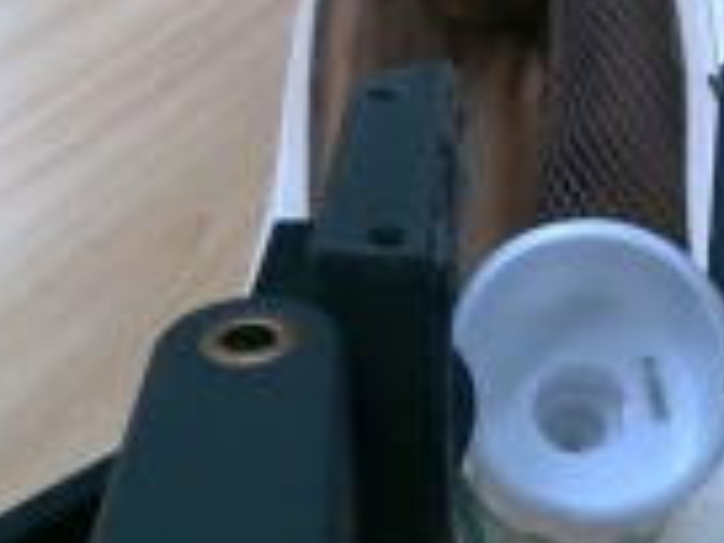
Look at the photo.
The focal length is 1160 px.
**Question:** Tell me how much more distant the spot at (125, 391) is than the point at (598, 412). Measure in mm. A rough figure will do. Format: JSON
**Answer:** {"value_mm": 201}

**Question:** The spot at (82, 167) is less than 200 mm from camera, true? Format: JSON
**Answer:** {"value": false}

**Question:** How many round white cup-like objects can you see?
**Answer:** You can see one round white cup-like object.

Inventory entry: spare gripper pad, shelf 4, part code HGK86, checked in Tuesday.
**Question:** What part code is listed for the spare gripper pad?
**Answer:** HGK86

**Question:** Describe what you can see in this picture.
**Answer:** Dark gripper parts are in the foreground beside a round white cup-like object with a recessed centre, with a pale wood-grain surface on the left and a brown area with dark mesh behind.

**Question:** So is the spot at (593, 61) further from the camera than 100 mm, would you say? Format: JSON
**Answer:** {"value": true}

